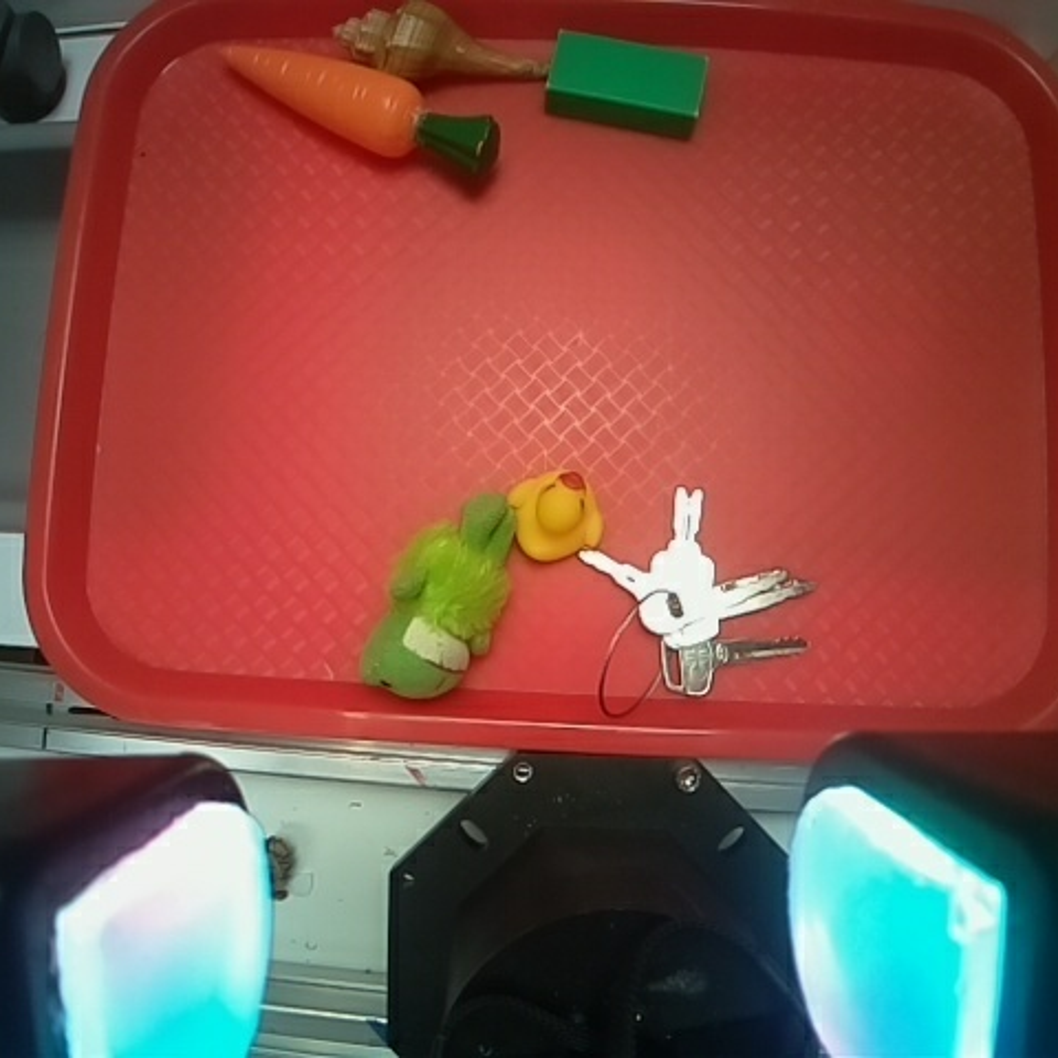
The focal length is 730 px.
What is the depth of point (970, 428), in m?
0.275
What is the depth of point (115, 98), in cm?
28.8
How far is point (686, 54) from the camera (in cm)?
28.0
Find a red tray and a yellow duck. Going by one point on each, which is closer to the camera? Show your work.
Red tray: at (821, 314), depth ≈ 28.0 cm
Yellow duck: at (556, 512), depth ≈ 25.3 cm
Depths: 25.3 < 28.0
Answer: yellow duck
